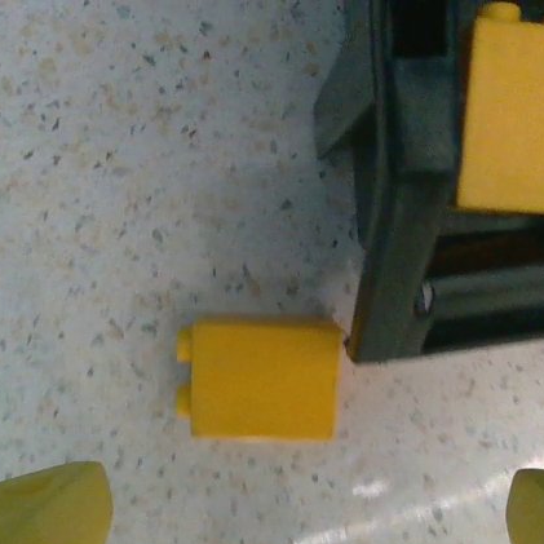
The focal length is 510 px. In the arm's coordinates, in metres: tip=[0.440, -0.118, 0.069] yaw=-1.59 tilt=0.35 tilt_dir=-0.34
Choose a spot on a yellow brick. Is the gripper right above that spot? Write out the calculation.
Yellow brick: at (540, 76)
Spot straight below the gripper: (291, 418)
Gap right in the image ≈ 0.052 m
Gap up in the image ≈ 0.081 m
Image right, in the arm's axes = (cos(yaw), sin(yaw)) = (cos(-1.59), sin(-1.59)) = (-0.019, -1.000)
Image up, in the arm's axes = (-sin(yaw), cos(yaw)) = (1.000, -0.019)
Move = gap right × image right + gap up × image up = 0.052 × (-0.019, -1.000) + 0.081 × (1.000, -0.019) = (0.080, -0.054) m
New position = tip + move = (0.440, -0.118) + (0.080, -0.054) = (0.520, -0.172) m
Length of the move = √(0.080² + (-0.054)²) = 0.097 m
Lined up (within 0.02 m)? 0.097 ≥ 0.02, so no
